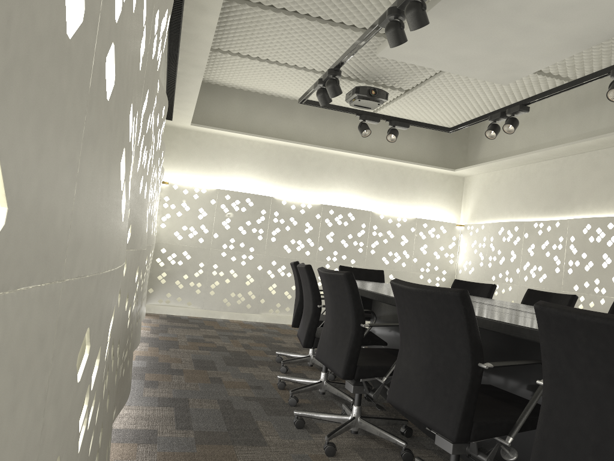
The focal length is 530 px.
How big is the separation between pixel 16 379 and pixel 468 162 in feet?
22.3

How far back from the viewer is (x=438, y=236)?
6605 millimetres

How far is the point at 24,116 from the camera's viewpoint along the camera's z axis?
278mm

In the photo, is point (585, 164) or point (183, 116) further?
point (183, 116)

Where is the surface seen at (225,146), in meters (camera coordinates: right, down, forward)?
(-0.90, -0.93, 5.92)

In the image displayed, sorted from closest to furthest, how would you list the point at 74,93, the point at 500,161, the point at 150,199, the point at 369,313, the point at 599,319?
the point at 74,93
the point at 599,319
the point at 150,199
the point at 369,313
the point at 500,161

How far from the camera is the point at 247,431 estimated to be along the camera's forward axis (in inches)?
92.2

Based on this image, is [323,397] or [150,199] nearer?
[150,199]

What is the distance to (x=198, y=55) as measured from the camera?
11.5 ft

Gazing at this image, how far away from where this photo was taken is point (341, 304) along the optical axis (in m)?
2.30

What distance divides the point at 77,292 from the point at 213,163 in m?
5.56

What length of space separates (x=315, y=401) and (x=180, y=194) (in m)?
3.32

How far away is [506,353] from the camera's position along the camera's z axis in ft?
7.06

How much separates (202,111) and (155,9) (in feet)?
16.4

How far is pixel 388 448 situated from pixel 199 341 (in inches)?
93.1

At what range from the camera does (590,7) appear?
2574mm

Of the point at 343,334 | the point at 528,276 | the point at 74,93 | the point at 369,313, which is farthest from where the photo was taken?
the point at 528,276

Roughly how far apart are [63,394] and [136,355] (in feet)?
11.1

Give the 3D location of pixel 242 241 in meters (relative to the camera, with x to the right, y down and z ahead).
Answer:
(-0.71, 0.12, 5.83)

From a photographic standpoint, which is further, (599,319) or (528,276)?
(528,276)

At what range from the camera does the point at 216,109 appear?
5900mm

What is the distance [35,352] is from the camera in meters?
0.35

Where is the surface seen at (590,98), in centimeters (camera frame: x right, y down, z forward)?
(258, -119, 482)
